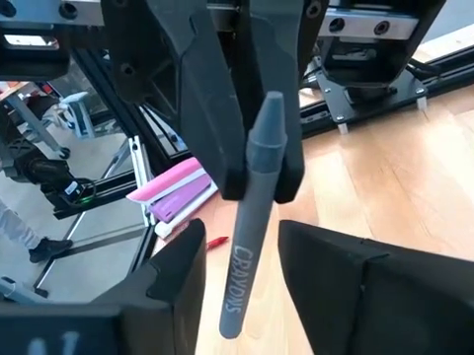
Say how the jaws should travel, in their own frame, to arrive at the grey crayon. Roughly is fine. Reply in plain English.
About 0.00 m to the left, 0.03 m up and 0.03 m back.
